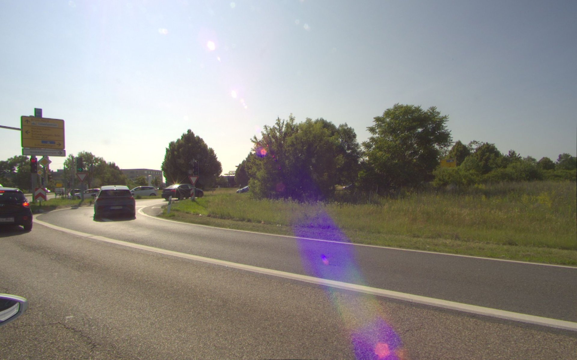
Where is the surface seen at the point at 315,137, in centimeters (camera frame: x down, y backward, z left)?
(-368, -2334, -206)

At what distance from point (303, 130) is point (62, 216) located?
16.3 meters

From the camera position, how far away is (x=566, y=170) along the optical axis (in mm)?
64816

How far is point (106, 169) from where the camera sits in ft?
215

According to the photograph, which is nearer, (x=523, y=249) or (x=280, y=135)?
(x=523, y=249)

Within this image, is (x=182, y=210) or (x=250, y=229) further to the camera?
(x=182, y=210)

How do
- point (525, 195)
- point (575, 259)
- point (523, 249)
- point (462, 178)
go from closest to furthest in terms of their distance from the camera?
point (575, 259) < point (523, 249) < point (525, 195) < point (462, 178)

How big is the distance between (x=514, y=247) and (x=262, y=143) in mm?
21765

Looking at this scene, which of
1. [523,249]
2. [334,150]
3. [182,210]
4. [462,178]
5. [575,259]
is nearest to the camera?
[575,259]

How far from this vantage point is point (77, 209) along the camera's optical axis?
59.7ft

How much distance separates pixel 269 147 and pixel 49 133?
1673 cm

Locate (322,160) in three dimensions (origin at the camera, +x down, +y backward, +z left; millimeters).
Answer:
(-1905, -23543, -2675)

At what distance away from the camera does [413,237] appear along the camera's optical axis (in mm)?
9272

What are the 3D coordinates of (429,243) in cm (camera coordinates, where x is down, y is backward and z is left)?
(154, -812, -388)

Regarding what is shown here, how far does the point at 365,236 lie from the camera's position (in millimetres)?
9211

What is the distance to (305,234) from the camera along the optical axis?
9.46 m

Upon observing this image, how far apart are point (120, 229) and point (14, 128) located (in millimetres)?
18336

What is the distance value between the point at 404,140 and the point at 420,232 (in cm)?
2091

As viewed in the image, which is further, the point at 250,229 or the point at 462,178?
the point at 462,178

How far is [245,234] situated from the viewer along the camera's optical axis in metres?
9.58

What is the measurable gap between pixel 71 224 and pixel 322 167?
1727cm

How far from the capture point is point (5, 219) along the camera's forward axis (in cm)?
980

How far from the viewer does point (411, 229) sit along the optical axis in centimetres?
1003
